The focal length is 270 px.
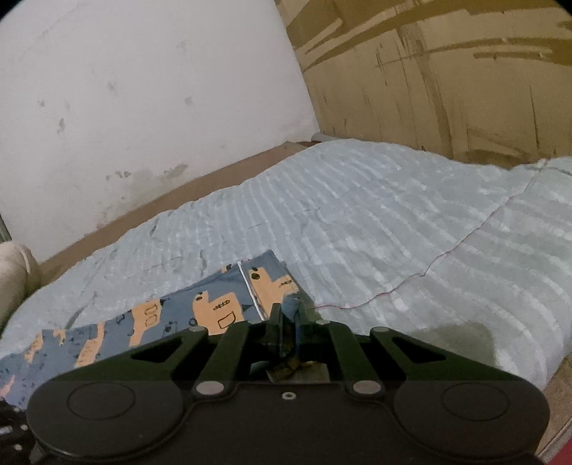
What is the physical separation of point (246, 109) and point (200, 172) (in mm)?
421

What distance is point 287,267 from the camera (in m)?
0.254

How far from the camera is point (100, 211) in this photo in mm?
1300

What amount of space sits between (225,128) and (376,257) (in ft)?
4.296

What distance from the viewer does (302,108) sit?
4.330ft

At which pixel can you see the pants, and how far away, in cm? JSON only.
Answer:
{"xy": [215, 308], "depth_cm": 21.6}

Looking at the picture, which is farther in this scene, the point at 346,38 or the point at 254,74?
the point at 254,74

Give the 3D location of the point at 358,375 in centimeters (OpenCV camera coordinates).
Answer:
(1.7, 3.3, 6.2)

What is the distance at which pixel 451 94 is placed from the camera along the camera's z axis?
41.8 centimetres

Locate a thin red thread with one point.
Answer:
(452, 250)

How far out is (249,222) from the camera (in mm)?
392

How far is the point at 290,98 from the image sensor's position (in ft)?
4.209

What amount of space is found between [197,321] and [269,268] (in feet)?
0.252

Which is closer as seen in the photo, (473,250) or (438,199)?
(473,250)

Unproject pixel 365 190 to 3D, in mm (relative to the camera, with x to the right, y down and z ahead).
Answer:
(102, -75, 344)

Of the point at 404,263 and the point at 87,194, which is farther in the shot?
the point at 87,194

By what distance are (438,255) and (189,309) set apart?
21.7cm

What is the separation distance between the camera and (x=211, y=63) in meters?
1.112

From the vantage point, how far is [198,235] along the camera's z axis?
41.7 centimetres
